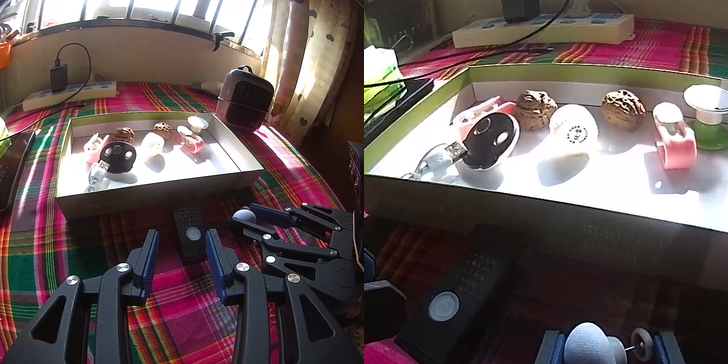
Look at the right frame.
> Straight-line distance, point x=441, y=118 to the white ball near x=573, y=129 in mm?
120
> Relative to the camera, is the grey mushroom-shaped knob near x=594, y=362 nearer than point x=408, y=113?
Yes.
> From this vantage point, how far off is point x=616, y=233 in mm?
136
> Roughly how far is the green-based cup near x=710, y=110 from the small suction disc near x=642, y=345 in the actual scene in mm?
144
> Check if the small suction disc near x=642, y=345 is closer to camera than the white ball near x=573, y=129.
Yes.
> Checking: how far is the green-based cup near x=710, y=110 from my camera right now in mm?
191
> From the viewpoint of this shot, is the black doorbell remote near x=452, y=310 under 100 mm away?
No.
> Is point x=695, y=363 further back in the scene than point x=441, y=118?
No.
